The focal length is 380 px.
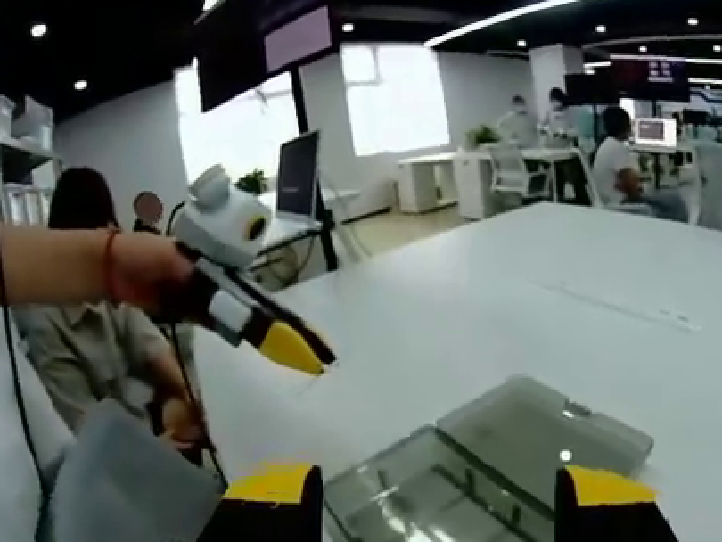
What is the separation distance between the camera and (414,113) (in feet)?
17.48

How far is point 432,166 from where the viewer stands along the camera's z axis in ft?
16.06

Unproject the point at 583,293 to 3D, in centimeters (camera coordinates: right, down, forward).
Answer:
(36.5, 3.3, 54.5)

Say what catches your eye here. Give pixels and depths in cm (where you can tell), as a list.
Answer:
- box (459, 519): 24.5 cm
- seated person (82, 321)

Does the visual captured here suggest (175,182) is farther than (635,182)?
Yes

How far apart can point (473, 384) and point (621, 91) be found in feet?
8.94

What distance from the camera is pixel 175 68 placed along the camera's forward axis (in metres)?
4.10

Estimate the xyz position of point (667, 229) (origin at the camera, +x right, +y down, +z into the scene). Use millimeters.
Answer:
(796, -133, 754)

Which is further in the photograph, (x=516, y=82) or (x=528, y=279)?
(x=516, y=82)

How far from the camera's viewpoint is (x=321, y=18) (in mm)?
731

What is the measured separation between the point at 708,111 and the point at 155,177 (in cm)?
777.5

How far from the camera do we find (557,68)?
15.204 feet

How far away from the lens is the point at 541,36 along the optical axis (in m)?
4.70

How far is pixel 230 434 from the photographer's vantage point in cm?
42.1

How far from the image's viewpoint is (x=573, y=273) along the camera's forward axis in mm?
623

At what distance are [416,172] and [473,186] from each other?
3.837ft

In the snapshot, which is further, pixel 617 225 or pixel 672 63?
pixel 672 63

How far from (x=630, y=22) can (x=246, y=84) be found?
5525 millimetres
